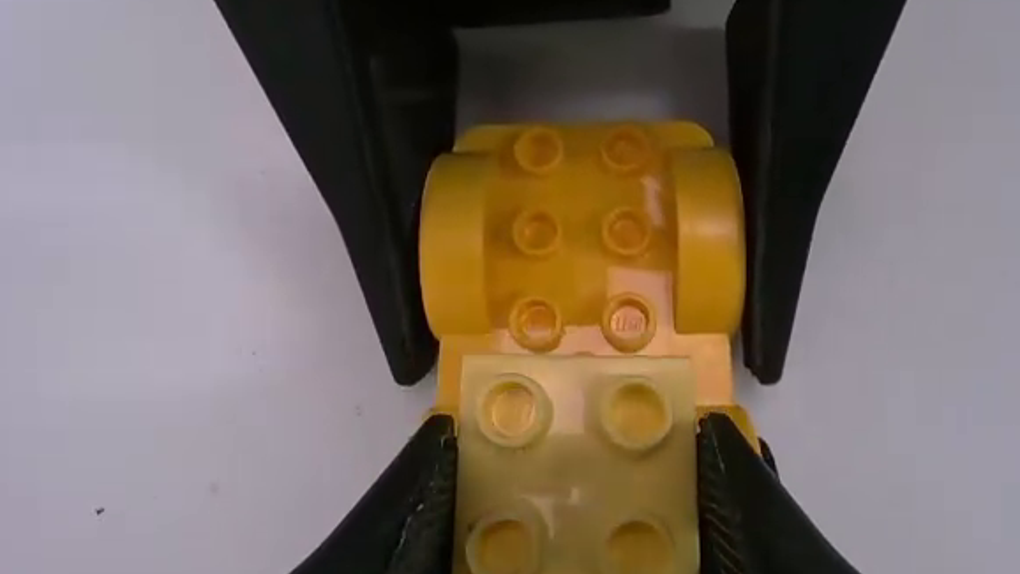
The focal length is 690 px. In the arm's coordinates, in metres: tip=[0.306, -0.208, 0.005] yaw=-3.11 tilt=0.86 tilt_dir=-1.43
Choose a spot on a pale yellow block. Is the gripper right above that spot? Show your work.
Pale yellow block: pixel (579, 474)
Going straight down, the gripper lands at: (567, 456)
Offset right in the picture: about 0.002 m
Offset up in the picture: about -0.002 m
Picture right, in the arm's axes = (cos(yaw), sin(yaw)) = (cos(-3.11), sin(-3.11)) = (-1.000, -0.032)
Picture up, in the arm's axes = (-sin(yaw), cos(yaw)) = (0.032, -1.000)
Move = offset right * picture right + offset up * picture up = 0.002 * (-1.000, -0.032) + (-0.002) * (0.032, -1.000) = (-0.002, 0.002) m
New position = tip + move = (0.306, -0.208) + (-0.002, 0.002) = (0.304, -0.206) m
Length of the move = sqrt((-0.002)^2 + 0.002^2) = 0.003 m
Lined up (within 0.02 m)? 0.003 < 0.02, so yes
